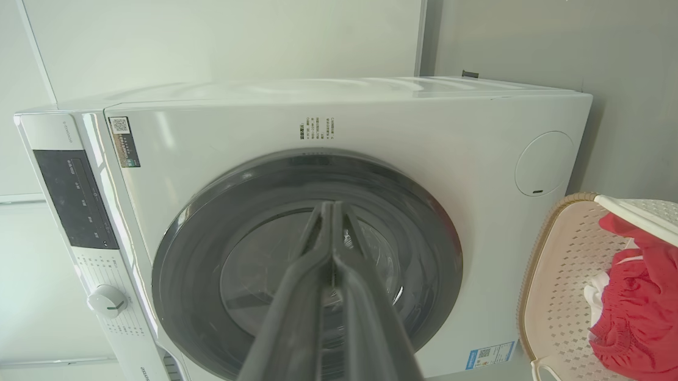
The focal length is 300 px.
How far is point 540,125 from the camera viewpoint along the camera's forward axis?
17.69 inches

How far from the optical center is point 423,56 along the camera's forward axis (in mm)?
989

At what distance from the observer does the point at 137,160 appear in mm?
399

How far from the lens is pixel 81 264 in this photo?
50.6cm

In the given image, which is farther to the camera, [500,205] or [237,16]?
[237,16]

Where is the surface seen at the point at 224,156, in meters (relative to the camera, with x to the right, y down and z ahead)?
(-0.154, -0.045, 0.413)

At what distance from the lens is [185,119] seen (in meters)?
0.390

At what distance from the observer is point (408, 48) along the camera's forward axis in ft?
3.122

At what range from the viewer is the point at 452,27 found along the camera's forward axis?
2.985 ft

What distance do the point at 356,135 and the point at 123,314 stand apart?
0.528 m

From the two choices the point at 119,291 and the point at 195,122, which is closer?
the point at 195,122

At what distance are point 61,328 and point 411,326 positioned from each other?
1.404 metres

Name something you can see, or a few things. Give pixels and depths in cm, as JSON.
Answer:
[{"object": "basket", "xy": [566, 265], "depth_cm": 43.2}]

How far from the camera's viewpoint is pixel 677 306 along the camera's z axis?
0.978 ft

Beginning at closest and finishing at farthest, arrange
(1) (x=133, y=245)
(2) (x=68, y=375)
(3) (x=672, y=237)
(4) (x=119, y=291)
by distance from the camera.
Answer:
1. (3) (x=672, y=237)
2. (1) (x=133, y=245)
3. (4) (x=119, y=291)
4. (2) (x=68, y=375)

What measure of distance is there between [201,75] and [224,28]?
15.1 cm

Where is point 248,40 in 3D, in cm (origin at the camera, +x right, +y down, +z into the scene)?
(-26.2, -43.2, 89.2)

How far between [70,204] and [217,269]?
0.829 feet
